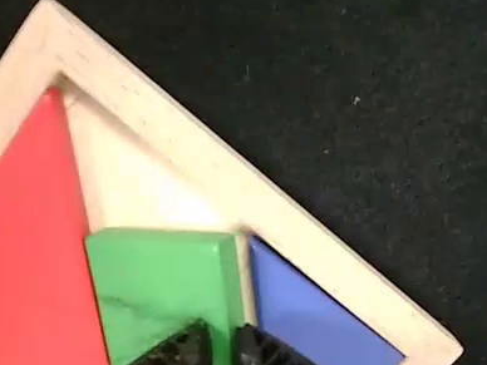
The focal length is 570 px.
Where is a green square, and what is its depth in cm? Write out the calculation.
Pixel: (157, 279)
Opposite edges: (99, 307), (242, 313)
Apparent size = sqrt((242 - 99)**2 + (313 - 307)**2) = 143 px
Physical size ~ 3.3 cm
Distance from the camera = focal length * physical size / apparent size = 570 * 3.3 / 143 = 13.2 cm
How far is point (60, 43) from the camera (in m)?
0.11
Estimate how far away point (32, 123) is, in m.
0.12
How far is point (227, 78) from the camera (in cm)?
12.8
